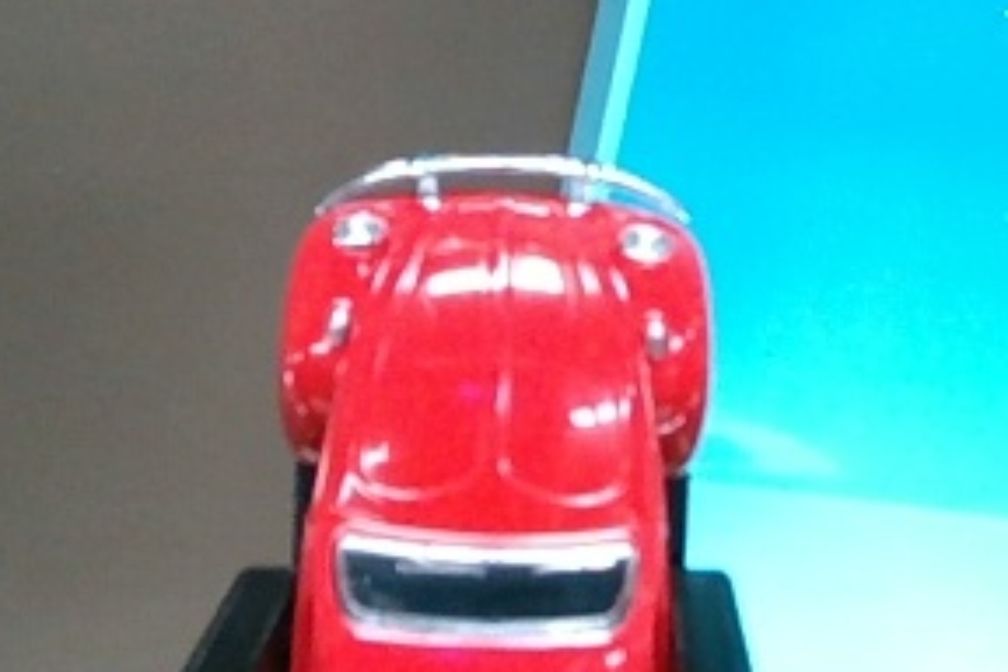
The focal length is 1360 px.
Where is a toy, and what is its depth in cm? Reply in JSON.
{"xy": [491, 603], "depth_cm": 11.6}
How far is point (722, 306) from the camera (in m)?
0.39
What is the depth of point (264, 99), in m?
0.35
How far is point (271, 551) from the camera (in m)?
0.39
